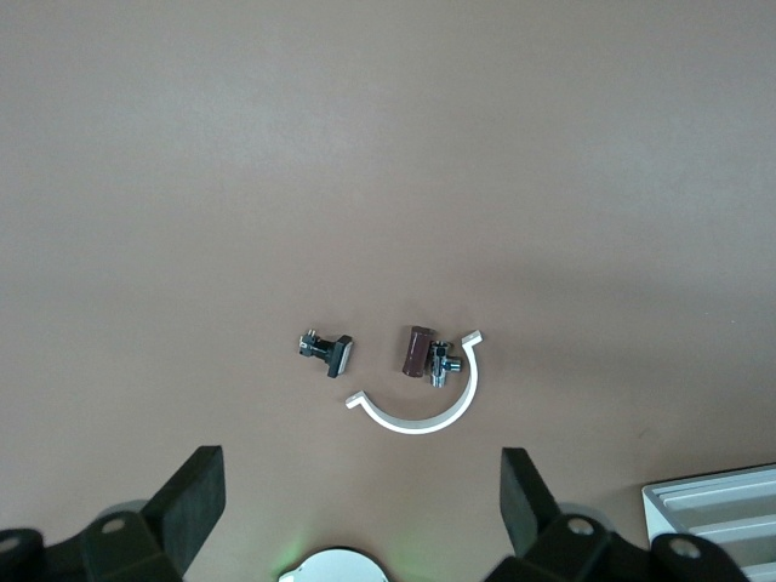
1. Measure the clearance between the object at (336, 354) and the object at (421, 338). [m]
approximately 0.07 metres
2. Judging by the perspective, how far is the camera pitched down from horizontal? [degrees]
approximately 78°
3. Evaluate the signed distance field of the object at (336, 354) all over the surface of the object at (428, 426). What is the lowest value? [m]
approximately 0.04 metres
